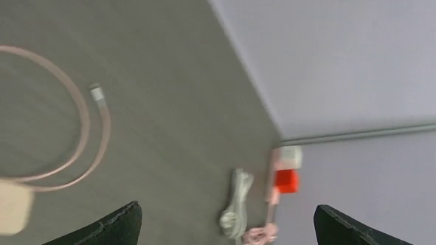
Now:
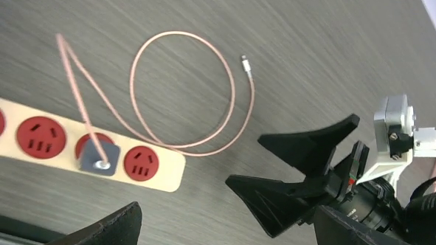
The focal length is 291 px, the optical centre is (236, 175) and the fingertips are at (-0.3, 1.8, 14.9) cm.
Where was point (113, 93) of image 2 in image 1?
out of view
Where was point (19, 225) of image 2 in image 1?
out of view
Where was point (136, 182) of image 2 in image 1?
out of view
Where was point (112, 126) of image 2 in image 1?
out of view
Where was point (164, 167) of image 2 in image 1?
[2, 204]
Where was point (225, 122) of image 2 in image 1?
[78, 151]
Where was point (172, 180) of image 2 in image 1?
[14, 220]
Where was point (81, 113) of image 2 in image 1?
out of view
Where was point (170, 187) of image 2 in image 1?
[12, 229]
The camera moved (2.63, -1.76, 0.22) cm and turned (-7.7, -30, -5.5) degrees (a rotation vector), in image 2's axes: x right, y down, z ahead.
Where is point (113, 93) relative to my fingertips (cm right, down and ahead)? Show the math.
In image 1: out of view, so can't triangulate
Estimated depth: about 30.4 cm
Right of the camera: about -13.0 cm
Down from the camera: about -8.7 cm
From the fingertips = (right, down, depth) - fingertips = (-13.0, -8.7, 30.4) - (-0.3, 1.8, 14.9) = (-12.7, -10.5, 15.5) cm
Between the fingers? no
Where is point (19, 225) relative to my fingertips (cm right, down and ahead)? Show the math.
In image 1: out of view, so can't triangulate
Estimated depth: about 27.7 cm
Right of the camera: about -21.0 cm
Down from the camera: about 4.8 cm
From the fingertips = (right, down, depth) - fingertips = (-21.0, 4.8, 27.7) - (-0.3, 1.8, 14.9) = (-20.7, 3.0, 12.8) cm
Between the fingers? no
